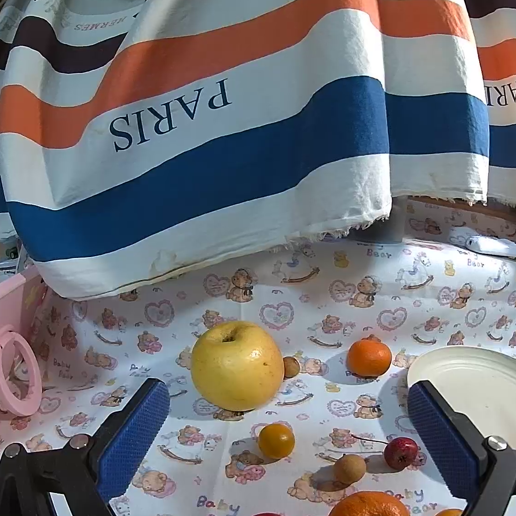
How much jaw opening does the large yellow apple require? (Unit: centimeters) Reply in plain English.
Edge to edge, the large yellow apple spans 8 centimetres.

how far the small yellow fruit seen at (350, 468) from the cream plate seen at (506, 397)
(Unit: centimeters) Reply in plain English.
distance from the small yellow fruit seen at (350, 468) to the cream plate seen at (506, 397) is roughly 21 centimetres

Which object has the greater depth, the cream plate or the small yellow fruit seen at (350, 468)? Reply in plain English.
Of the cream plate and the small yellow fruit seen at (350, 468), the one sitting further away is the cream plate.

Estimate the camera's range to the large yellow apple. (Unit: centimeters) Reply in plain English.
From the viewpoint of this photo, the large yellow apple is 22 centimetres away.

